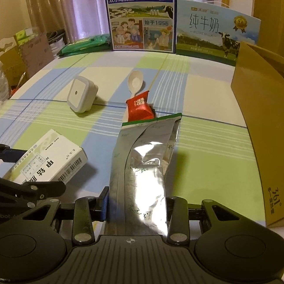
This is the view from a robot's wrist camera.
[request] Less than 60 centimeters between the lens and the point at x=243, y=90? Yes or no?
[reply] yes
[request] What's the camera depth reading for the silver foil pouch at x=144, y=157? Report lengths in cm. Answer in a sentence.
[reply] The silver foil pouch at x=144, y=157 has a depth from the camera of 11.7 centimeters.
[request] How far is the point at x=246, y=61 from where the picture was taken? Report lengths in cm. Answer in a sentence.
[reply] Along the camera's viewing axis, the point at x=246, y=61 is 25.0 centimeters out.
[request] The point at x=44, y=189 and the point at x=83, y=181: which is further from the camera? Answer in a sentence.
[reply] Between the point at x=44, y=189 and the point at x=83, y=181, the greater distance from the camera belongs to the point at x=83, y=181.
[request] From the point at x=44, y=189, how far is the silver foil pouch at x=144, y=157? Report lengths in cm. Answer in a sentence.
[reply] A string stretched from the point at x=44, y=189 to the silver foil pouch at x=144, y=157 would measure 10.6 centimeters.
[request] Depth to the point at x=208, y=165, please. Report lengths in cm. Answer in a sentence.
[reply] The picture puts the point at x=208, y=165 at a depth of 21.7 centimeters.
